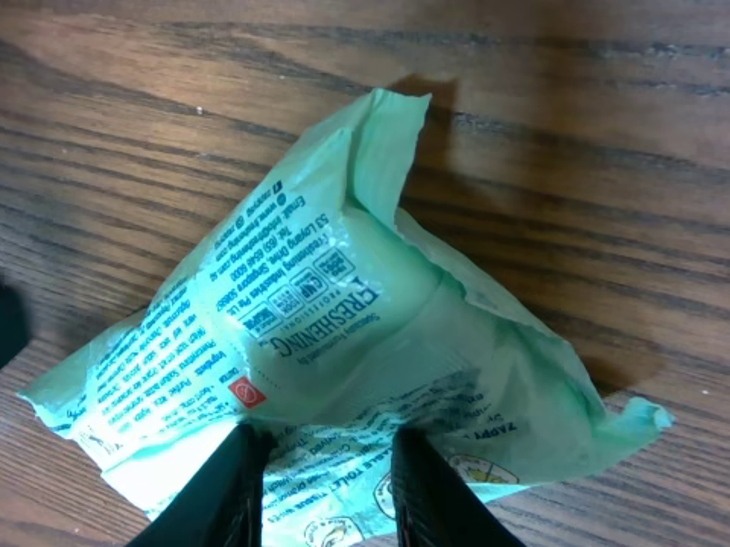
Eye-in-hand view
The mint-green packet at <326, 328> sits 36 mm from the gripper's fingertips.
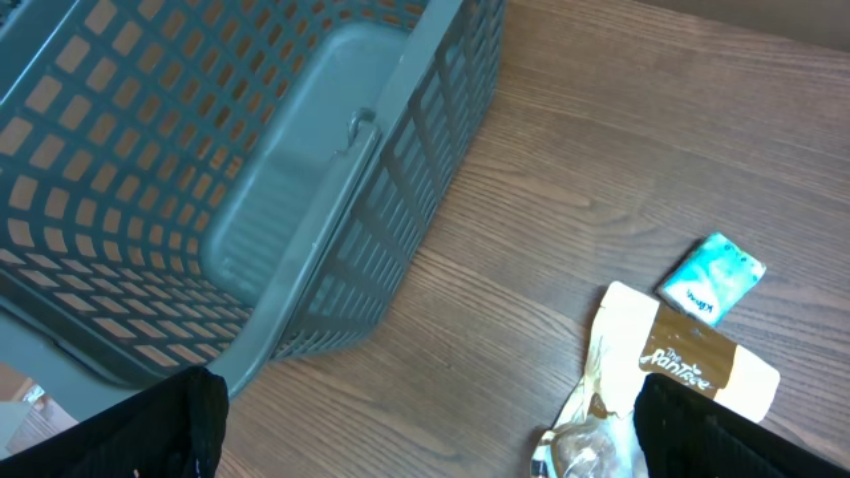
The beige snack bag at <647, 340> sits 326 mm from the gripper's fingertips.
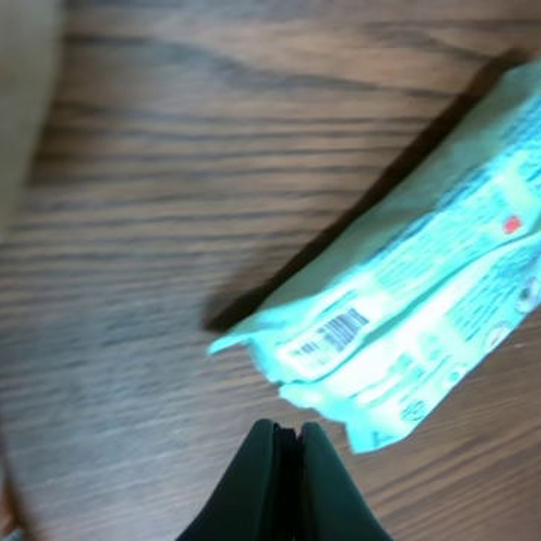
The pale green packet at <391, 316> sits 59 mm from the gripper's fingertips.
